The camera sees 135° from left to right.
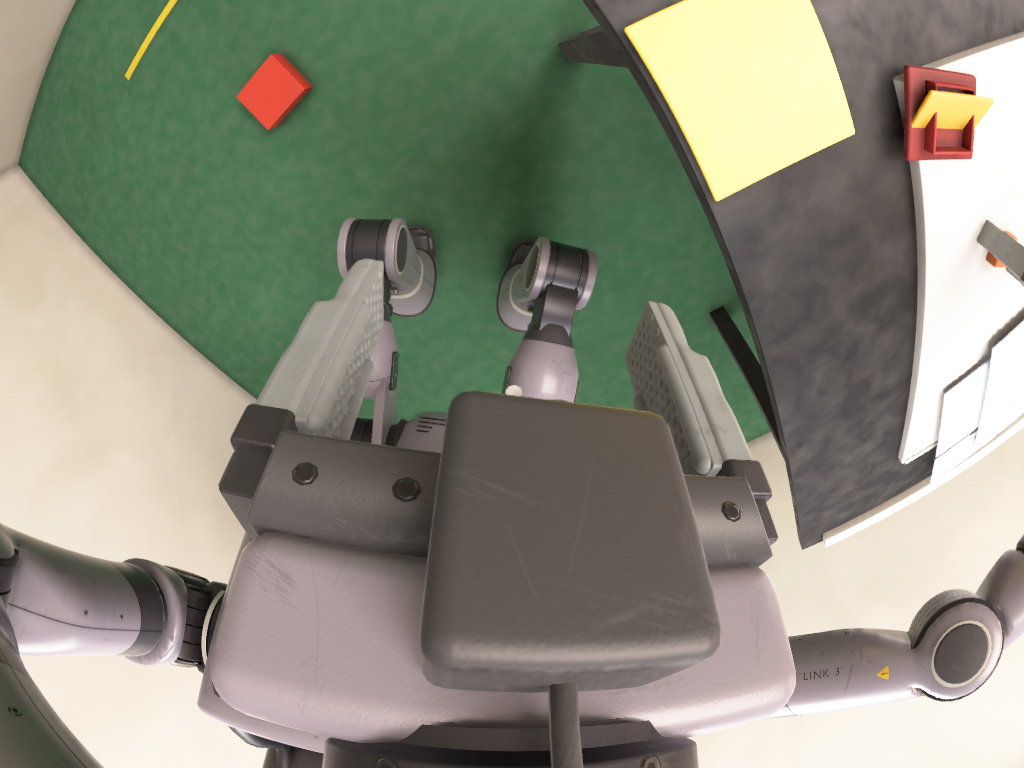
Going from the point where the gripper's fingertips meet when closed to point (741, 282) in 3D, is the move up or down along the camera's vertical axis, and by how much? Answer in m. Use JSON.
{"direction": "up", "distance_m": 0.059}

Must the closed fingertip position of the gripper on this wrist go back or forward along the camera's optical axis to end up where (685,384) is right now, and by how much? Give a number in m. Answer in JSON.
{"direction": "back", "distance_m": 0.037}

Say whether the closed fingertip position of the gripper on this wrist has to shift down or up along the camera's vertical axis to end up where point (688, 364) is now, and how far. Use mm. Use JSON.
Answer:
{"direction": "down", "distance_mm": 21}

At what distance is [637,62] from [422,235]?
2.864 feet

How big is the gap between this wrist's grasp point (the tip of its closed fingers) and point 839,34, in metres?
0.322

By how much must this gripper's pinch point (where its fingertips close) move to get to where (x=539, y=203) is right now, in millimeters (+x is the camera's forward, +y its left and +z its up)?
(845, -67, 417)

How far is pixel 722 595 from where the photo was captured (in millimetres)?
61

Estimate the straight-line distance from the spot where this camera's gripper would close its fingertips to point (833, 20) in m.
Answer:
0.321

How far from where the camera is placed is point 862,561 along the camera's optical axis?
1.044m

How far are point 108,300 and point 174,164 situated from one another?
1.882ft

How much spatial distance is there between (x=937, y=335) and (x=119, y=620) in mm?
814

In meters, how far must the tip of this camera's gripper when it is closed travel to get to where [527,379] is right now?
0.518

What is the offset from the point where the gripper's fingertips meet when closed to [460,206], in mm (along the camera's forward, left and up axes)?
(850, 128, 412)

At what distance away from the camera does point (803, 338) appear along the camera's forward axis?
0.360 m

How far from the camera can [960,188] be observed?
212mm

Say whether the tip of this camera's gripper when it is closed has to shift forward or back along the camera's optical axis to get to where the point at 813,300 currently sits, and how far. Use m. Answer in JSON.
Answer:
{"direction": "forward", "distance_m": 0.174}

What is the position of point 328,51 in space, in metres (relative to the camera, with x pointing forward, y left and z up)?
(0.716, 0.416, 0.753)

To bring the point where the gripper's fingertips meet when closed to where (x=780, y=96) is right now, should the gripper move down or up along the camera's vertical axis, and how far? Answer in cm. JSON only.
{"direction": "up", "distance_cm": 17.0}

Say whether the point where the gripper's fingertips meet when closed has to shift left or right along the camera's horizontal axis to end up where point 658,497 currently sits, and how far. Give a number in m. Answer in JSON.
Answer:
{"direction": "right", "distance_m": 0.017}

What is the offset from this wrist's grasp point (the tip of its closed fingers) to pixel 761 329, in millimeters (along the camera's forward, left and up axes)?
(199, -231, 24)
